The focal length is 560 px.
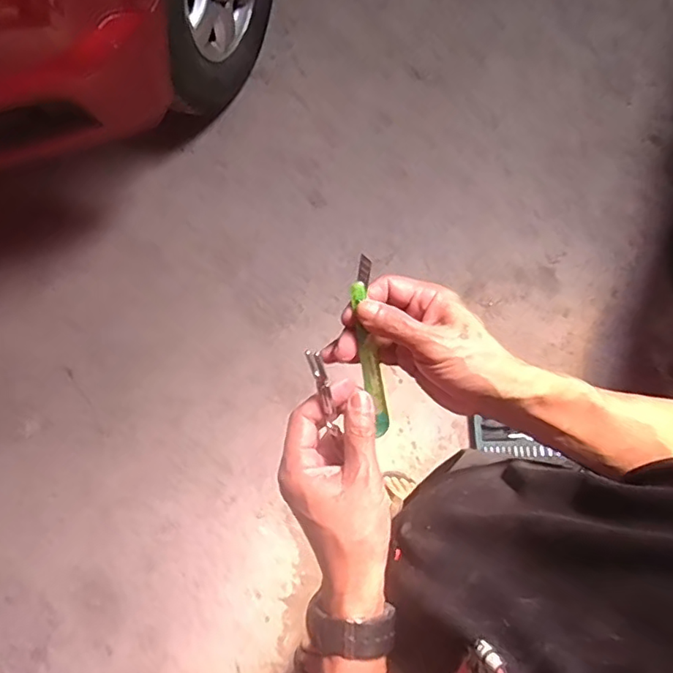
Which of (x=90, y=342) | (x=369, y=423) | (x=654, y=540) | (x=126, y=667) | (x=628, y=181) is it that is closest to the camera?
(x=654, y=540)

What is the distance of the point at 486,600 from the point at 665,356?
1.456 metres

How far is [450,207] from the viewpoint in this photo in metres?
1.648

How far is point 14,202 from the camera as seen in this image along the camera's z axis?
157.7cm

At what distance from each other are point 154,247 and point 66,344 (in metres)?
0.359

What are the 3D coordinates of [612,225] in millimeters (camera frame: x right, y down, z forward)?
(802, -322, 1634)

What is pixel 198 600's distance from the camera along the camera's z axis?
1292 mm

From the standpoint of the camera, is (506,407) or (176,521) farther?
(176,521)

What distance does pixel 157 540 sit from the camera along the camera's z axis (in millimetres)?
1348

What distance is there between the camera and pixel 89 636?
1277 millimetres

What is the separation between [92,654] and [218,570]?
325 millimetres

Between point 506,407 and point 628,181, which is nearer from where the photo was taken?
point 506,407

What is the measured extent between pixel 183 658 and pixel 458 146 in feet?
5.128

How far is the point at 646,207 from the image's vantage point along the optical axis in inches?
65.81

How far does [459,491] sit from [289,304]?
43.67 inches

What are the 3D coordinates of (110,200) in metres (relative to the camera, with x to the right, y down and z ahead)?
(-0.662, -0.397, 1.646)

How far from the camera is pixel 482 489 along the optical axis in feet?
1.434

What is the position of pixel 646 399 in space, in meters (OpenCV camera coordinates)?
(0.246, 0.050, 0.447)

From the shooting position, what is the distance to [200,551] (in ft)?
4.327

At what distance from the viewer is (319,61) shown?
5.826 ft

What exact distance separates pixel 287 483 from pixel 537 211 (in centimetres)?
148.4

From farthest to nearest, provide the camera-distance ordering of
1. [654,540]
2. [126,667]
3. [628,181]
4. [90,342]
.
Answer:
[628,181] > [90,342] > [126,667] > [654,540]
